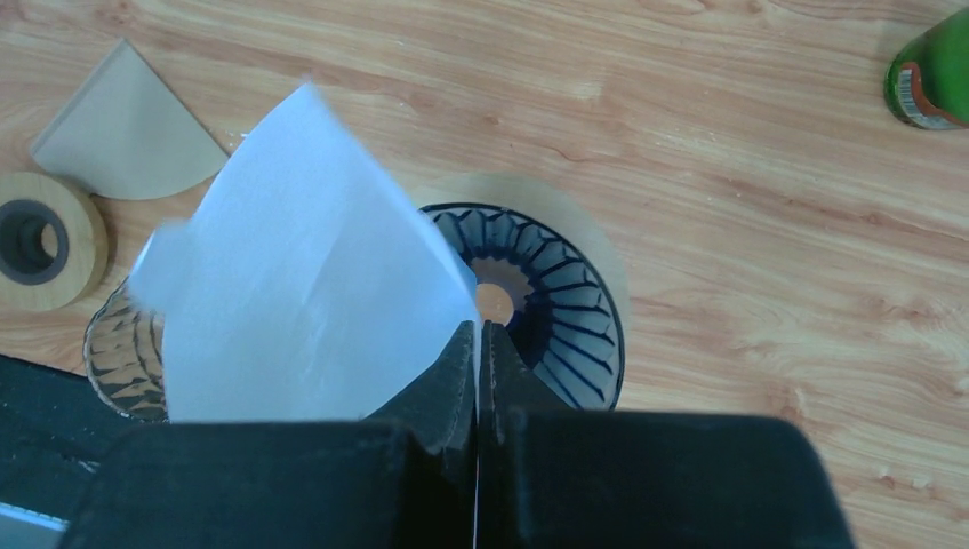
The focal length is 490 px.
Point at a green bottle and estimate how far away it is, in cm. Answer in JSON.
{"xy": [927, 79], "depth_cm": 27.6}
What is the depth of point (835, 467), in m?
0.344
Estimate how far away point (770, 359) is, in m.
0.339
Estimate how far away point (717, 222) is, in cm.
33.1
